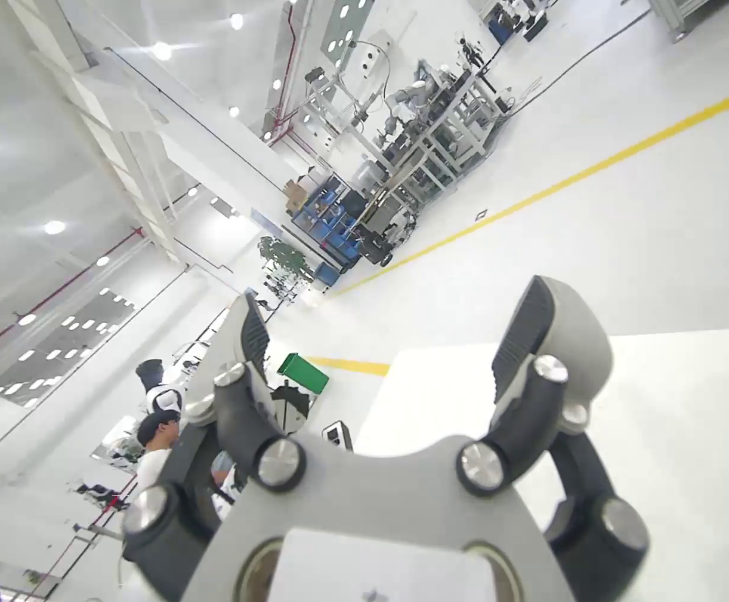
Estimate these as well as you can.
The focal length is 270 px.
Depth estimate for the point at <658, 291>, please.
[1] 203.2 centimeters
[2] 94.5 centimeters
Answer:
[2] 94.5 centimeters
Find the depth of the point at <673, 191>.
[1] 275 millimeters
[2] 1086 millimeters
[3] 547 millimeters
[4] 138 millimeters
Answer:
[2] 1086 millimeters
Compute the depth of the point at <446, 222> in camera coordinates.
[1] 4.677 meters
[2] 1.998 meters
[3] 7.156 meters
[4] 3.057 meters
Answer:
[4] 3.057 meters
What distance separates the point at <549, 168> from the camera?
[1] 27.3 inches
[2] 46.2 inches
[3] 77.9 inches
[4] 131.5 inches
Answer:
[3] 77.9 inches
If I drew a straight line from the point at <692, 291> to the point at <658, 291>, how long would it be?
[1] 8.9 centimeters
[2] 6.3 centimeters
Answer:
[1] 8.9 centimeters
